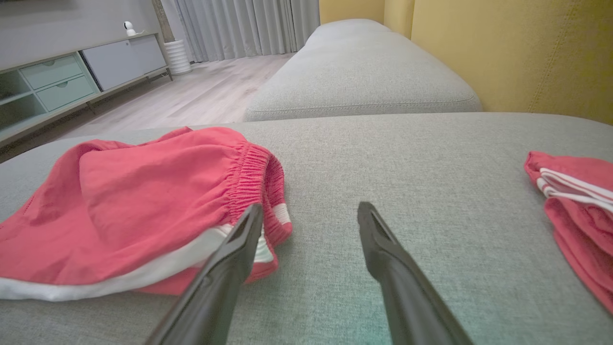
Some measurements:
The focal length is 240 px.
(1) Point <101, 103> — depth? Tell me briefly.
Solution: Approximately 225.5 cm.
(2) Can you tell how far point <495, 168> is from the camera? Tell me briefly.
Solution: I'd estimate 21.0 cm.
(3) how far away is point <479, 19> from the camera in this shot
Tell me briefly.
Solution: I'd say 55.6 cm.
